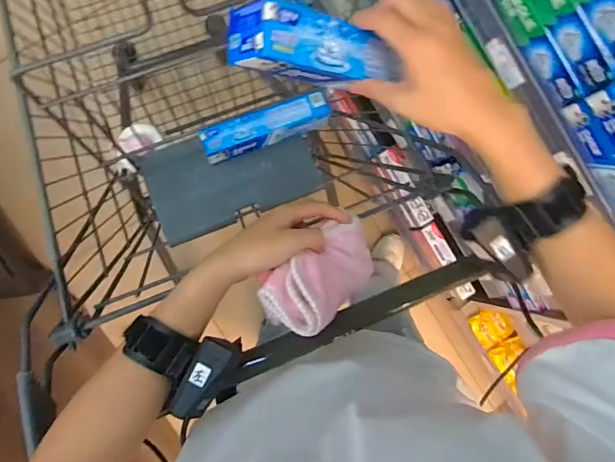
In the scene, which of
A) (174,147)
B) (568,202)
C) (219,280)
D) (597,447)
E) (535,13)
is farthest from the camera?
(174,147)

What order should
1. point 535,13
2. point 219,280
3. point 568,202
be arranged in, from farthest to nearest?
point 535,13, point 219,280, point 568,202

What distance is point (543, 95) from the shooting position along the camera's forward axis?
0.599 m

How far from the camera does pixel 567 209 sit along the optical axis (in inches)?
12.55

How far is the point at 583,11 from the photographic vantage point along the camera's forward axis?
0.503 metres

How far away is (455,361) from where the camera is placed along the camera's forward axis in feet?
4.615

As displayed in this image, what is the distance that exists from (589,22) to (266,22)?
0.433 m

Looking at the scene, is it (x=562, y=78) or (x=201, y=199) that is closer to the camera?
(x=562, y=78)

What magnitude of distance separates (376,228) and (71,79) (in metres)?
0.958

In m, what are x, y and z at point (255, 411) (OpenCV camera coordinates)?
(-0.043, 0.152, 0.357)

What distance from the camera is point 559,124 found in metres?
0.604

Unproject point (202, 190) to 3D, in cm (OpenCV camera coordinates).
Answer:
(-16.8, -6.4, 69.0)

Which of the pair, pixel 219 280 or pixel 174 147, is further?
pixel 174 147

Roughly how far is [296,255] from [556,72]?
1.471 feet

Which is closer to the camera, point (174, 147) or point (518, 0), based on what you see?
point (518, 0)

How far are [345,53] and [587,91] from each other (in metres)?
0.391

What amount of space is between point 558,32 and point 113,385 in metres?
0.637

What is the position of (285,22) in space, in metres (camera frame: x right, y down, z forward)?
(-0.015, -0.144, 0.301)

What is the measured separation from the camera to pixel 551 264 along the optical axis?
365 mm

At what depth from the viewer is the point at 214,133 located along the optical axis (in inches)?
25.65

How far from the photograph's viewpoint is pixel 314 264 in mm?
401

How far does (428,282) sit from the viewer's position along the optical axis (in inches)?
16.91

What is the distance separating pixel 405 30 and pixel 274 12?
3.79 inches
